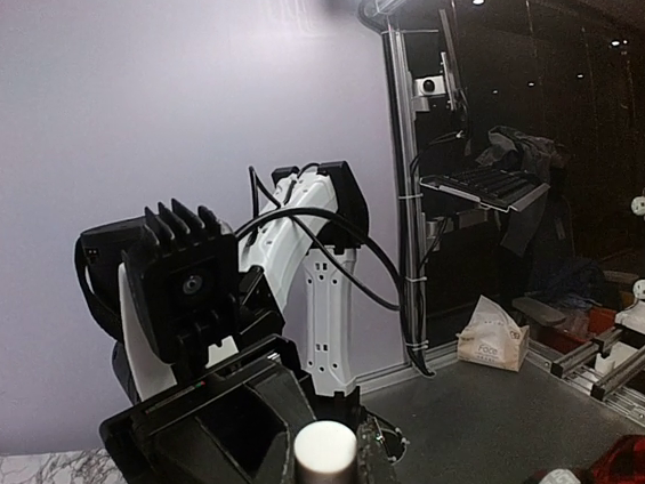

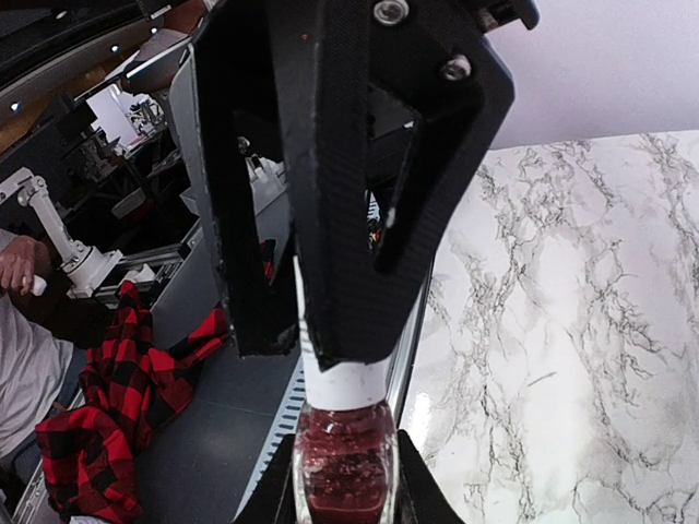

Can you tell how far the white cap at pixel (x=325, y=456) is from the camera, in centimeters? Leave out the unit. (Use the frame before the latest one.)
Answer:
8
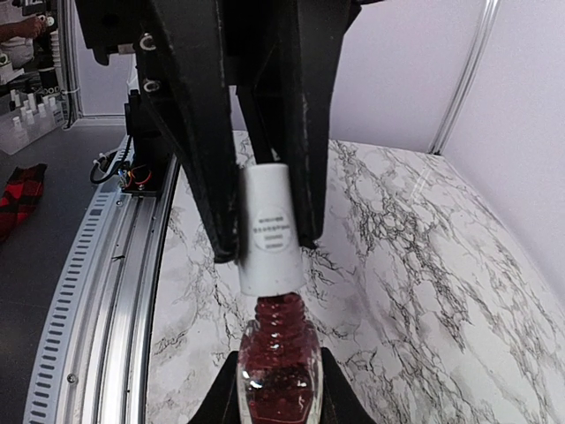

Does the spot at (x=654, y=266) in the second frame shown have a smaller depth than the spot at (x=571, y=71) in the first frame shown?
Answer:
Yes
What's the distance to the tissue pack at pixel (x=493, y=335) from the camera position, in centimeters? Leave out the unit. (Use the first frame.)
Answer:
73
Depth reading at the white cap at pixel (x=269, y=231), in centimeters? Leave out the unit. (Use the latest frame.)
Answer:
7
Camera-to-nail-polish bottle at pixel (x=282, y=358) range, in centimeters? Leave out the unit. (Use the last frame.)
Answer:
7
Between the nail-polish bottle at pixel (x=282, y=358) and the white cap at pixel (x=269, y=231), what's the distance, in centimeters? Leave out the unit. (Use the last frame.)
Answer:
3
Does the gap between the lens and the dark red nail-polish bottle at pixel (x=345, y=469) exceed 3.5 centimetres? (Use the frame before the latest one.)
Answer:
Yes
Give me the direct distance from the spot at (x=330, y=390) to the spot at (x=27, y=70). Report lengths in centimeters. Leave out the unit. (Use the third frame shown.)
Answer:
145
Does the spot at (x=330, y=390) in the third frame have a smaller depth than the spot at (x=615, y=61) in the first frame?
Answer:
Yes
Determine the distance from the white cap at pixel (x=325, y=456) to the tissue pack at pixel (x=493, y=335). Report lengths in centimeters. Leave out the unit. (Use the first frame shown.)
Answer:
75
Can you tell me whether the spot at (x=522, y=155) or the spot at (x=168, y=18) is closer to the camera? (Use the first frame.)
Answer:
spot at (x=168, y=18)
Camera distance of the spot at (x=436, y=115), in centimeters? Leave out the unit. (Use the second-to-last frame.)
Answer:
8
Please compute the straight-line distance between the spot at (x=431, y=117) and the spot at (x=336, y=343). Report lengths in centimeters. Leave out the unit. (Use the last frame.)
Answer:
76
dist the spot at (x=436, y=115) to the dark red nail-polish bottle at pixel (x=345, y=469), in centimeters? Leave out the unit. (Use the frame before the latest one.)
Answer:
8
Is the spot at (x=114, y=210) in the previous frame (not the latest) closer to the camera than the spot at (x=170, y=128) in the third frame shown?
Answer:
No
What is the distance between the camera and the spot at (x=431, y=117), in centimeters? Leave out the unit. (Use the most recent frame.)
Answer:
80
